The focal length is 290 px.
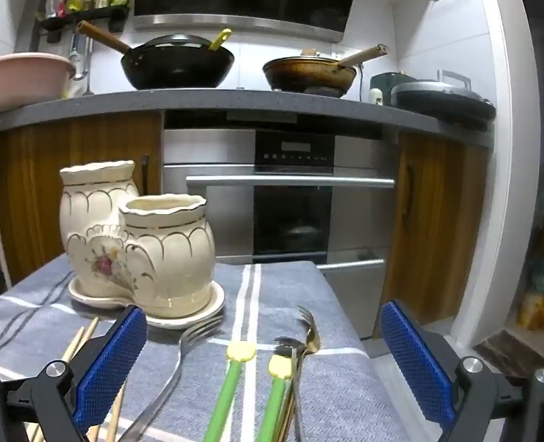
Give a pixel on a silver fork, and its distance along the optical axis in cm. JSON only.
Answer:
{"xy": [165, 385], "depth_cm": 18.0}

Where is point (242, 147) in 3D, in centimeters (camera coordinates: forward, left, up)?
(62.0, 6.4, 16.1)

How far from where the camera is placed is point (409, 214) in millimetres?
769

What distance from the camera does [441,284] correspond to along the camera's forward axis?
34.97 inches

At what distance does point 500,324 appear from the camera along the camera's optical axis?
3.026ft

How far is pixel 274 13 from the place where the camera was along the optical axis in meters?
0.987

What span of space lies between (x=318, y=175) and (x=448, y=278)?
63.9cm

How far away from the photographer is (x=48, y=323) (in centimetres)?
22.5

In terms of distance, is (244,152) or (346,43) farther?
(346,43)

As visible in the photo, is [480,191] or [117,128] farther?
[480,191]

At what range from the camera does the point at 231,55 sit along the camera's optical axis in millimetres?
785

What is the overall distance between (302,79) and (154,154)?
524 millimetres

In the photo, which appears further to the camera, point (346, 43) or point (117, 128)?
point (346, 43)

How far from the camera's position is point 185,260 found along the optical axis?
228mm

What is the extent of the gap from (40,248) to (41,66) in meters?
0.432

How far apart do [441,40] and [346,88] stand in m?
0.586

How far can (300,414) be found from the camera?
15.8 centimetres

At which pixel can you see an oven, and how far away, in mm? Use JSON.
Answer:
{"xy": [293, 205], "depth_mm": 680}

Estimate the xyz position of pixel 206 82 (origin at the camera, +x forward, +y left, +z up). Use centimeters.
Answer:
(79.4, 19.4, 41.8)
